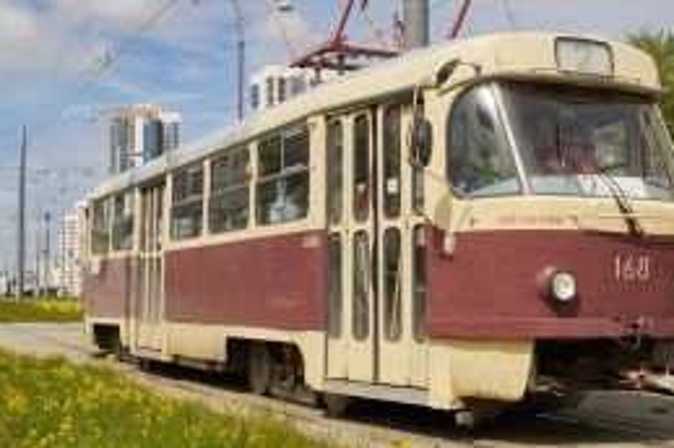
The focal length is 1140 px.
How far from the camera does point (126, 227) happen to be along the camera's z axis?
18014mm

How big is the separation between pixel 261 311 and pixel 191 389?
2757 millimetres

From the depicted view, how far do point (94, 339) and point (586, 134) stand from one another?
13981 mm

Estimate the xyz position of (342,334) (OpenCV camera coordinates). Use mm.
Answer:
(42, 1000, 10416)

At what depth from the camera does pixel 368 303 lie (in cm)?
1007

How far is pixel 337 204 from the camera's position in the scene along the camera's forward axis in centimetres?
1055

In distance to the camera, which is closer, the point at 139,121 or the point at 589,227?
the point at 589,227

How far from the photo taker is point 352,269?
10236 millimetres

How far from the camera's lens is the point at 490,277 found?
8.70 metres

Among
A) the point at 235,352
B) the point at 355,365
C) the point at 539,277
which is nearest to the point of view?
the point at 539,277

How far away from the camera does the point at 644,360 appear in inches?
356

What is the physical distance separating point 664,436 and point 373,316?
8.49 feet

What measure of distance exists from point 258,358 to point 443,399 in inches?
173

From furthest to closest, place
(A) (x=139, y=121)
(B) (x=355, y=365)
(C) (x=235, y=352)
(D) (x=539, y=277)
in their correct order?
(A) (x=139, y=121) > (C) (x=235, y=352) > (B) (x=355, y=365) > (D) (x=539, y=277)

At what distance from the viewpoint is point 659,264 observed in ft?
29.5

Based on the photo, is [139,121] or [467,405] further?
[139,121]

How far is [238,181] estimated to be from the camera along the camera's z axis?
1292 cm

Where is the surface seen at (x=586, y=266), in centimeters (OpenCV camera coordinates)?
(186, 32, 867)

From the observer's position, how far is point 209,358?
1378 centimetres

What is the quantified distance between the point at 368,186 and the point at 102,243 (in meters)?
10.5

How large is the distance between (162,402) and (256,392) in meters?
3.54

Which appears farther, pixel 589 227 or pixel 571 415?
pixel 571 415

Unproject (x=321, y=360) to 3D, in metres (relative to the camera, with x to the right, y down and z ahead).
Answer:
(-0.15, 1.27, 10.69)
